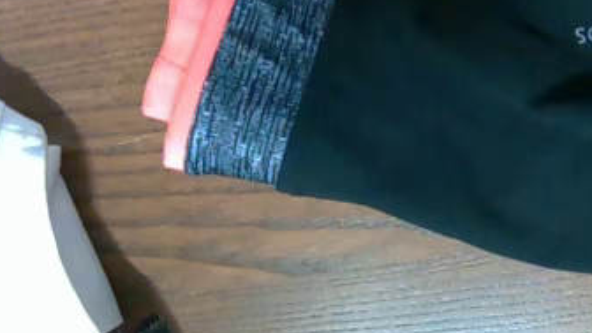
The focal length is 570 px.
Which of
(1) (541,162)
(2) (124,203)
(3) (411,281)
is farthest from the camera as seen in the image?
(2) (124,203)

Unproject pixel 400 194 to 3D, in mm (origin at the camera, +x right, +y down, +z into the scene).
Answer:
(44, 12, 236)

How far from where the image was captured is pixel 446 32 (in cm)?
23.1

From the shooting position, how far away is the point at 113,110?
10.69 inches

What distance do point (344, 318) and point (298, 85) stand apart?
0.336ft

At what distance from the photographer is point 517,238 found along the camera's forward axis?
0.230 meters

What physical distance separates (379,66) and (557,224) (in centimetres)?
9.9

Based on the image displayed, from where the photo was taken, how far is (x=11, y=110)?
0.263 meters

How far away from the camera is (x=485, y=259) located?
0.779ft

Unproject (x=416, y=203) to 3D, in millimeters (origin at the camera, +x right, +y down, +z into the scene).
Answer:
(51, 15, 236)

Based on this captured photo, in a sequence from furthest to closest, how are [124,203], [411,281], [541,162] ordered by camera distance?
[124,203] → [411,281] → [541,162]

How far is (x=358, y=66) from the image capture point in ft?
0.773

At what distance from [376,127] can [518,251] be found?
79 millimetres

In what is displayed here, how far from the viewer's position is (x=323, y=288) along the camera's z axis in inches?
9.98

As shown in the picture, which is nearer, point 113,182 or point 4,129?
point 4,129

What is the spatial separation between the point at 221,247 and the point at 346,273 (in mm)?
57

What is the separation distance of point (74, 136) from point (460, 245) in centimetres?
17.9

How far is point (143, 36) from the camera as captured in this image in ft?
0.877

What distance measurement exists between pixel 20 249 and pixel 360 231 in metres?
0.134

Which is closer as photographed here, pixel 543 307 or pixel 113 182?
pixel 543 307

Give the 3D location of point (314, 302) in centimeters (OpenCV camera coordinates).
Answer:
(0.9, 5.9, 25.5)

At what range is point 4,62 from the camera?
282mm

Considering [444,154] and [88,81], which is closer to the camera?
[444,154]
